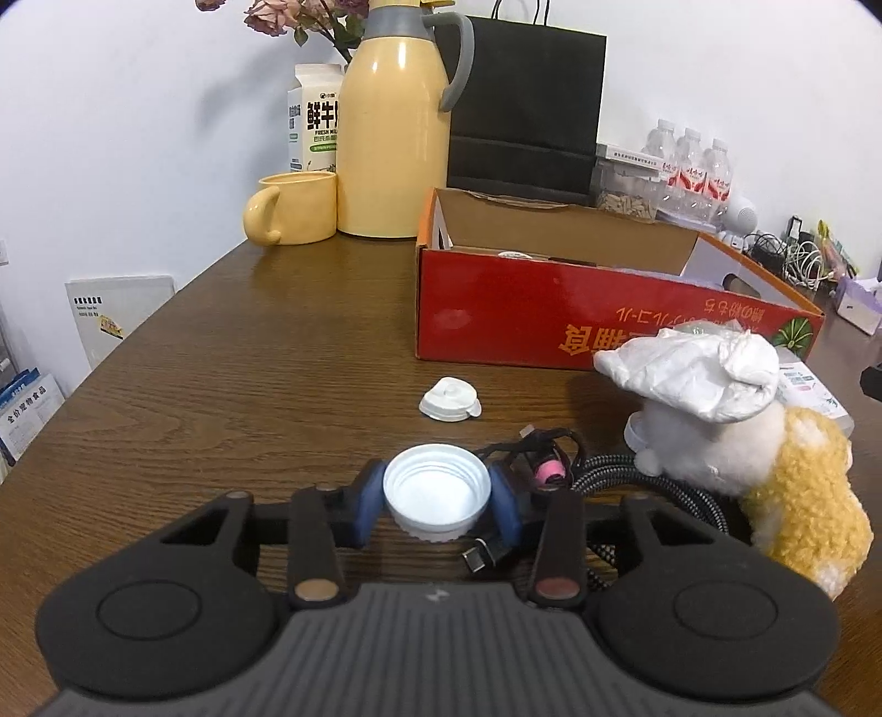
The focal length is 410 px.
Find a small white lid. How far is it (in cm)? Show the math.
Pixel: (450, 401)
Edge pixels: (421, 399), (478, 399)
Apparent size = 478 − 421 = 57 px
Real size ≈ 2.9 cm
Depth = focal length × real size ÷ apparent size = 410 × 2.9 ÷ 57 = 20.9 cm
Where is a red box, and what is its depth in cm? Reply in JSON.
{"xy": [550, 315], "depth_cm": 22.8}
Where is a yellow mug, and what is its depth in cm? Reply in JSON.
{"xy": [294, 207], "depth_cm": 41.8}
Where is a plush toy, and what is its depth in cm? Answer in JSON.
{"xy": [762, 456], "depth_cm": 12.6}
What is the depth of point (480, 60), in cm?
46.6
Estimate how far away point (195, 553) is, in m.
0.062
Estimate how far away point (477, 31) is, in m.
0.442
